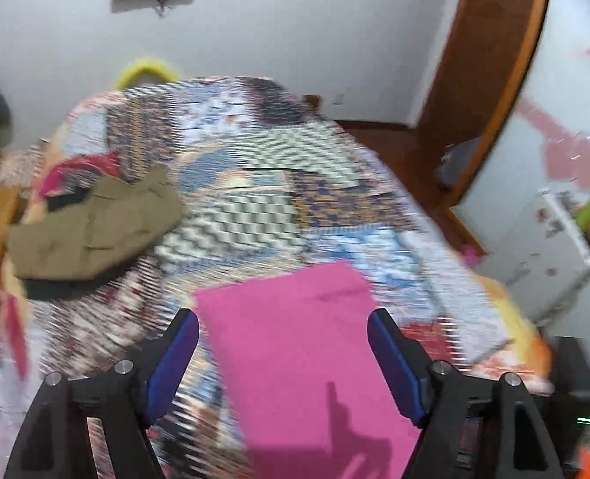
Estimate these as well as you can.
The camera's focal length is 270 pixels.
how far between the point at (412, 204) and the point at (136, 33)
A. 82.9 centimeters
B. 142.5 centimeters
B.
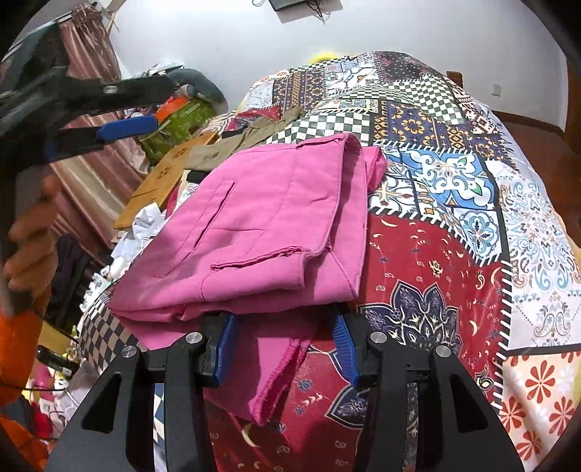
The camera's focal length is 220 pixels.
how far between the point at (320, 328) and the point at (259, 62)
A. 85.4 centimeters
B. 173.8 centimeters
B.
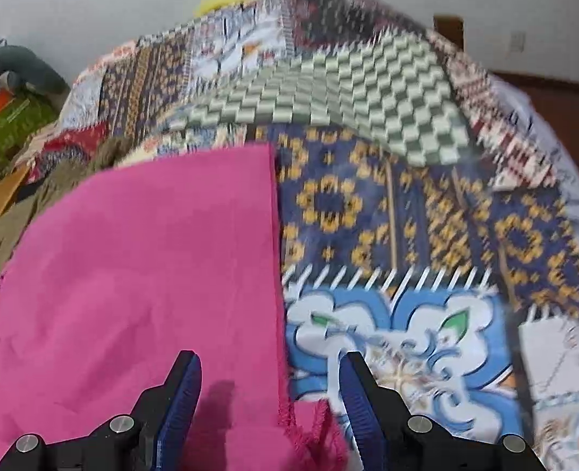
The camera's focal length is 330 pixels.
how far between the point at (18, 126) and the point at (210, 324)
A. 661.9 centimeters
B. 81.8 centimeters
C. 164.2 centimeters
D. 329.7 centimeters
C.
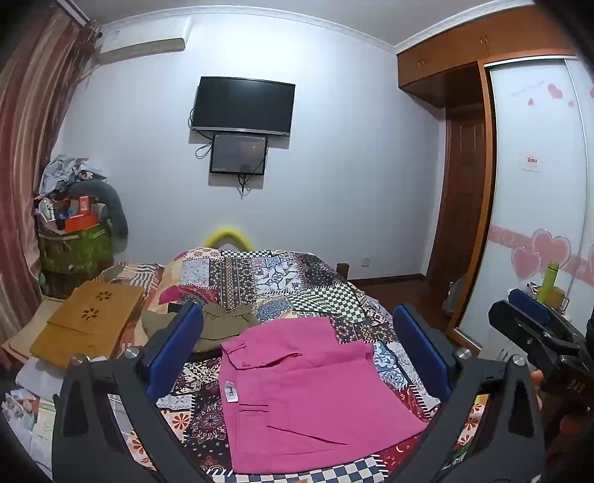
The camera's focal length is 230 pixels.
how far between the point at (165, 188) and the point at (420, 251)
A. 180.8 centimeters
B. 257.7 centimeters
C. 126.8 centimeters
B.
